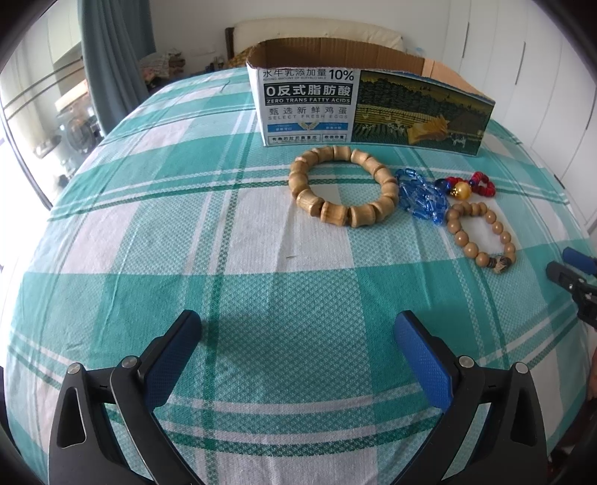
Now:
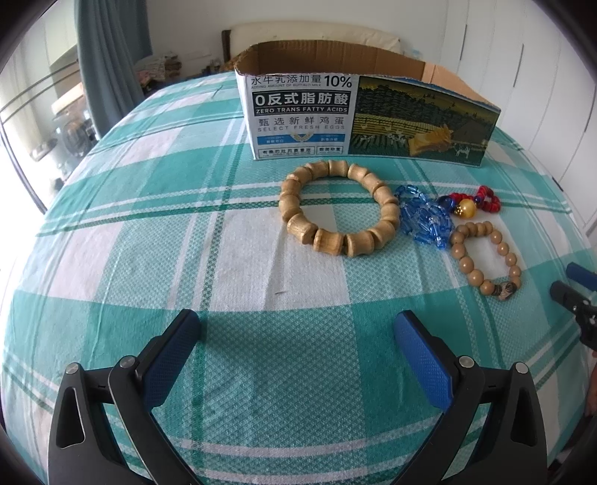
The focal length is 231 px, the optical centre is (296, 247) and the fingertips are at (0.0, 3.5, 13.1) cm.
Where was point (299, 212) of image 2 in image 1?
[307, 187]
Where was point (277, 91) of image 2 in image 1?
[286, 83]
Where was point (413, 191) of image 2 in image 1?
[411, 174]
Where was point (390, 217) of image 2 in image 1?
[390, 194]
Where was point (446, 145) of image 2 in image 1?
[443, 134]
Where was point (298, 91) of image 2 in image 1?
[305, 83]
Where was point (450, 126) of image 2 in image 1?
[446, 117]
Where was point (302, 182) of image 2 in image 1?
[309, 164]
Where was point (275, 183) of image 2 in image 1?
[285, 166]
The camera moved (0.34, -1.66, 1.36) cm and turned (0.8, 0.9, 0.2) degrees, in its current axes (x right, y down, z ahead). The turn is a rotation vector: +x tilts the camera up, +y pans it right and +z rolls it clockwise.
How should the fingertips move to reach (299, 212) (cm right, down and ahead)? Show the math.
In image 1: (307, 187)
Lens distortion: small
Without the rotation = (307, 187) rotated by (-0.8, -0.9, -0.2) degrees = (303, 190)
Parallax in y = 190 - 212 = -22 px
Pixels from centre = 190 - 247 = -57 px
Depth = (focal length · move down - pixels from centre · move ahead) / parallax = (231 · (-1.66) - (-57) · 1.36) / (-22) = (-383.46 - (-77.52)) / (-22) = -305.94 / (-22) = 13.9 cm
Right of the camera = (x - centre x) · depth / focal length = (299 - 296) · 13.9 / 231 = 0.2 cm
Down from the camera = (y - centre y) · depth / focal length = (212 - 247) · 13.9 / 231 = -2.1 cm
From the fingertips = (right, down, depth) - fingertips = (0.2, -2.1, 13.9) - (0.0, 3.5, 13.1) = (0.2, -5.6, 0.8) cm
Between the fingers? no
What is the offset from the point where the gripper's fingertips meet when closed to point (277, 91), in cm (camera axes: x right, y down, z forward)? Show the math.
In image 1: (286, 83)
Lens distortion: too large to triangulate
Estimated depth ≈ 14.4 cm
Right of the camera ≈ -1.4 cm
Down from the camera ≈ -11.6 cm
From the fingertips = (right, down, depth) - fingertips = (-1.4, -11.6, 14.4) - (0.0, 3.5, 13.1) = (-1.4, -15.1, 1.3) cm
Between the fingers? no
